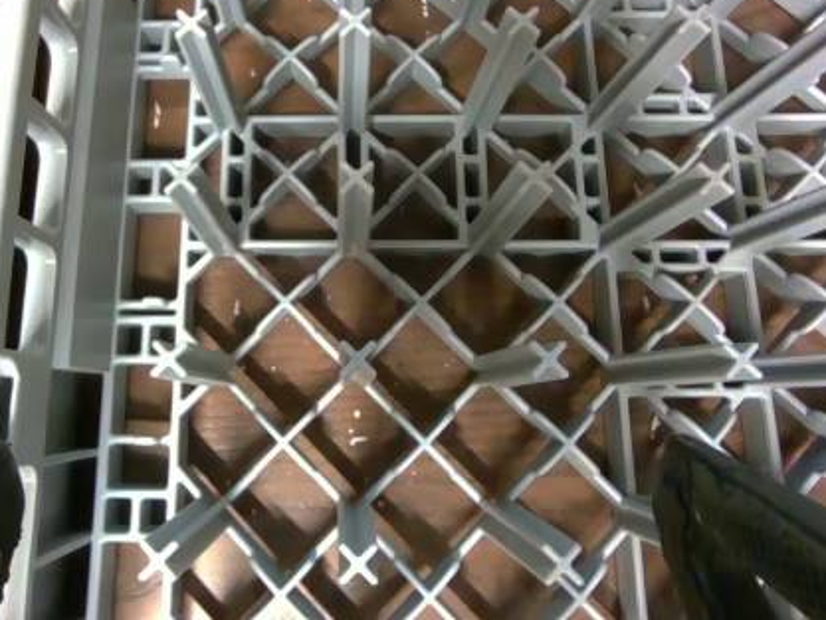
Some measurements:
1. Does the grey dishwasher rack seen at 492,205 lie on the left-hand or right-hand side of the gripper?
Right
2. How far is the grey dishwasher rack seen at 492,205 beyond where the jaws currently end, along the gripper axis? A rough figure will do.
~14cm
